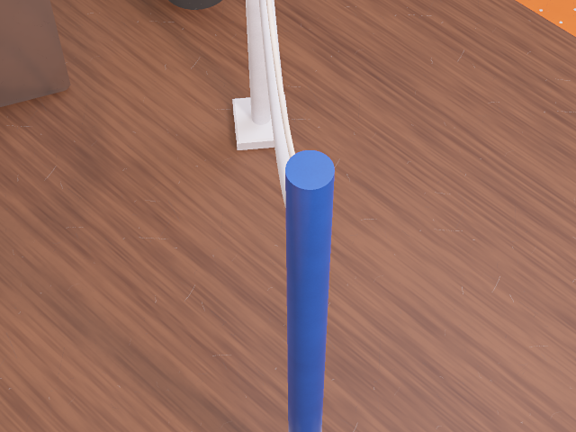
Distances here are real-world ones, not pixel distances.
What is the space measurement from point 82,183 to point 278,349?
26.5 cm

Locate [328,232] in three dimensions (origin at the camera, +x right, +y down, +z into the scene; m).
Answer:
(0.021, 0.009, 0.583)

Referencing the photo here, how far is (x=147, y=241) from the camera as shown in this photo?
104.9 cm

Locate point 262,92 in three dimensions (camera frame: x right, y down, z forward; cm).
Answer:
(-2.5, -11.9, 106.7)

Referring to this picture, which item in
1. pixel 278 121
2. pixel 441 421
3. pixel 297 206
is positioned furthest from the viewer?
pixel 441 421

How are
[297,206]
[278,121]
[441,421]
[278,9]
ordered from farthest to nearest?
[278,9]
[441,421]
[278,121]
[297,206]

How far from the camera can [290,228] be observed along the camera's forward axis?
57.9 centimetres

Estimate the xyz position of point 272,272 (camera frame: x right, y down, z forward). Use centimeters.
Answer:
(-1.5, 5.2, 103.0)

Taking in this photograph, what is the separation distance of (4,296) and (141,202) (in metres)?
0.158

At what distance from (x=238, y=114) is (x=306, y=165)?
0.573m

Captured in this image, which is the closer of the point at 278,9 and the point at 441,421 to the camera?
the point at 441,421

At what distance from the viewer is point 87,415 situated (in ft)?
3.119

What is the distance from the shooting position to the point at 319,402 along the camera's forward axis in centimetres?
75.4

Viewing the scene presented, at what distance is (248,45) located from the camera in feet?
3.347

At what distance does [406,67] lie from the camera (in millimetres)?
1169

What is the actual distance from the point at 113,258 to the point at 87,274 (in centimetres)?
2.8

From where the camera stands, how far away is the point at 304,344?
676 millimetres

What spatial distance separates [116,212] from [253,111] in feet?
0.546

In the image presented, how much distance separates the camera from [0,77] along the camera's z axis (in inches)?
43.21

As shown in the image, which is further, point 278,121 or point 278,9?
point 278,9

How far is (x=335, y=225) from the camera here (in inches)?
41.67

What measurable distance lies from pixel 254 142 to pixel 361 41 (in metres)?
0.184
